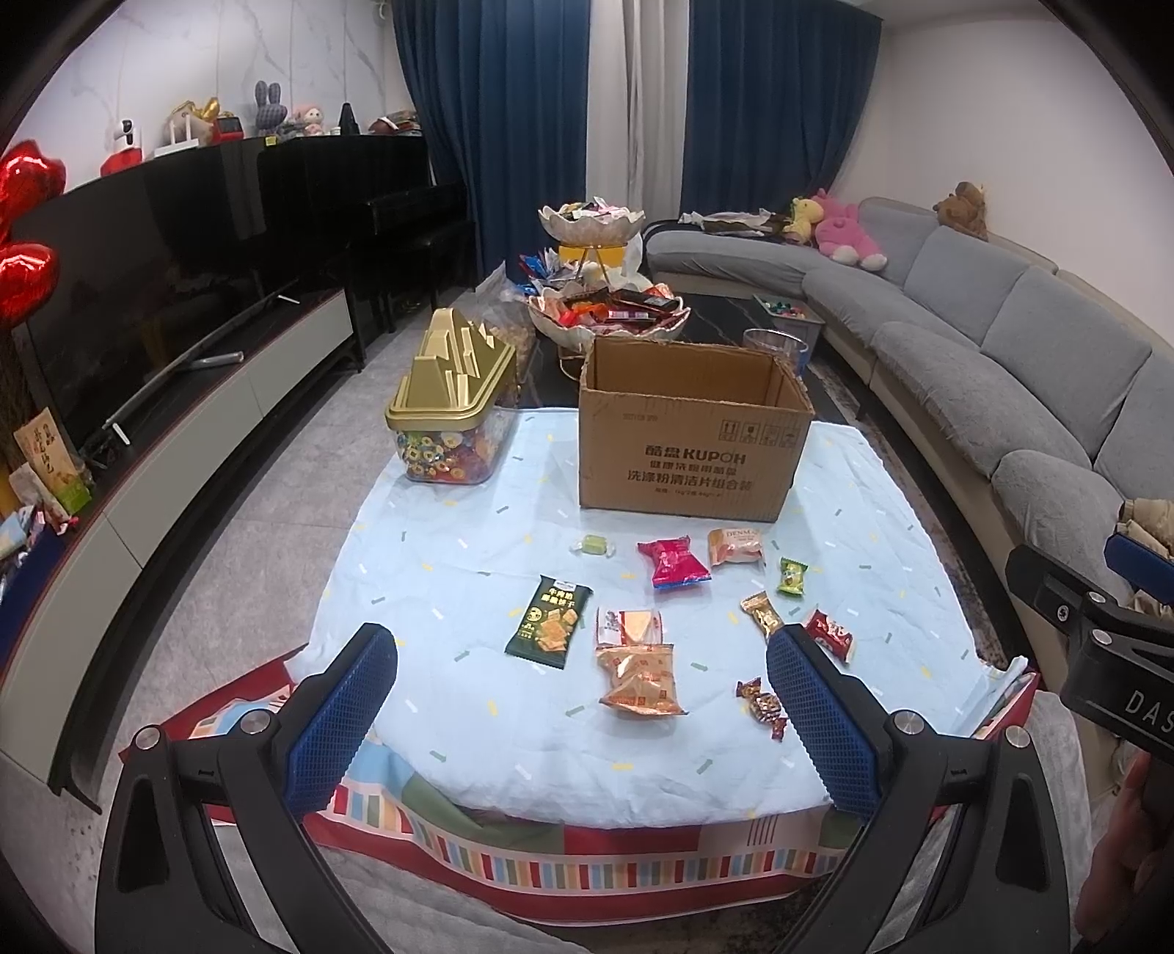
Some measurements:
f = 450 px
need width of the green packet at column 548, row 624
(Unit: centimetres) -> 4.8 centimetres
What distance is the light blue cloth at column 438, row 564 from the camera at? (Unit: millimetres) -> 451 millimetres
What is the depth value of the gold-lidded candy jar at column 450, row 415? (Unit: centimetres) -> 48.4 centimetres
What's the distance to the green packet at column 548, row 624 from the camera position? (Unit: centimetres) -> 39.0 centimetres
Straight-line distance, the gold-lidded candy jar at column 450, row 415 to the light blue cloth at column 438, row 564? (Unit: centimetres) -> 16.5 centimetres
